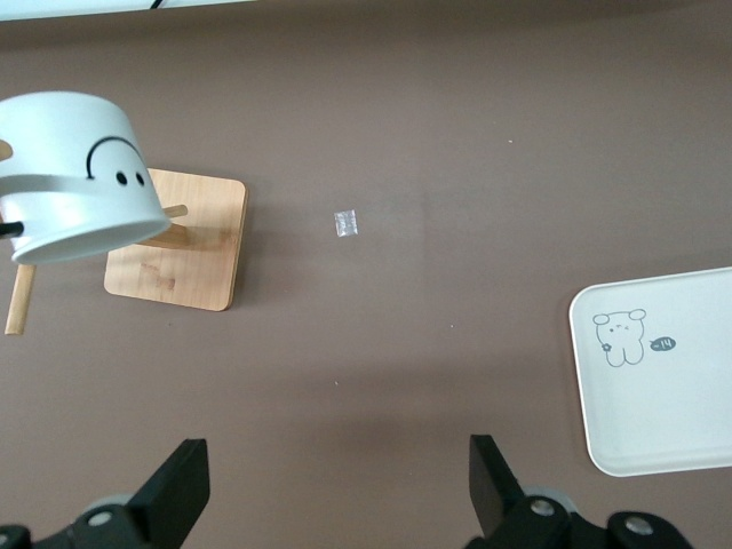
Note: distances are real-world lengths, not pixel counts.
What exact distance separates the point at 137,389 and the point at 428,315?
37.2 cm

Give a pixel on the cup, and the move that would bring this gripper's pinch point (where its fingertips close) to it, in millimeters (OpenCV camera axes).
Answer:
(80,172), offset (-161, -126, 96)

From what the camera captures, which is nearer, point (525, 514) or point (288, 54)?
point (525, 514)

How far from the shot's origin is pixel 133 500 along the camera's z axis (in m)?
0.114

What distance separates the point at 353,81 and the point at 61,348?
1.625 ft

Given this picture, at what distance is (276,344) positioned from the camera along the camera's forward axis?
537 mm

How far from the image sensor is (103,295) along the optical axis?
1.817 feet

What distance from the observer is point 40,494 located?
558 millimetres

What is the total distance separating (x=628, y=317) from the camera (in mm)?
505

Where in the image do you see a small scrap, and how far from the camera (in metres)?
[344, 223], 0.532 metres

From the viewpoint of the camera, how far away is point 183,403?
545 millimetres

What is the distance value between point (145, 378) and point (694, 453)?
65.4cm

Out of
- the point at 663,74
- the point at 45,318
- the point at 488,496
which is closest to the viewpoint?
the point at 488,496

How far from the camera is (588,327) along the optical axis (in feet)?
1.667

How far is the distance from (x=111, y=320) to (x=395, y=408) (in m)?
0.370

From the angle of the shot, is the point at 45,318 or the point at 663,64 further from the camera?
the point at 45,318

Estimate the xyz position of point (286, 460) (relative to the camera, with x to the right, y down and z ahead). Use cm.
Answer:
(-10.1, 21.9, 53.5)

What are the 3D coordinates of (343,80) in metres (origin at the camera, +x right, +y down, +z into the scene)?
(-0.031, -0.240, 0.533)

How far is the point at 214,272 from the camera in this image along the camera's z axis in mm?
534
